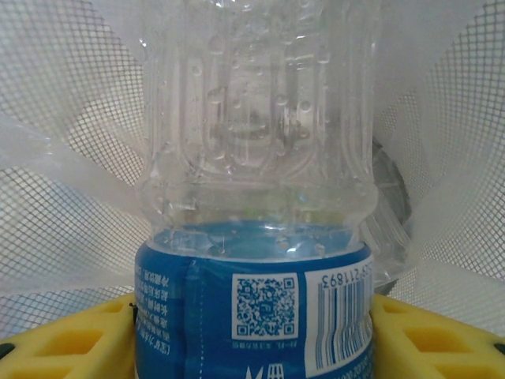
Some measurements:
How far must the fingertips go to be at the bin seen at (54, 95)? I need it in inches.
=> 5.0 in
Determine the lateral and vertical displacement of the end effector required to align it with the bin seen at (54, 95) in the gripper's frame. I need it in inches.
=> 3.5 in left, then 2.0 in up
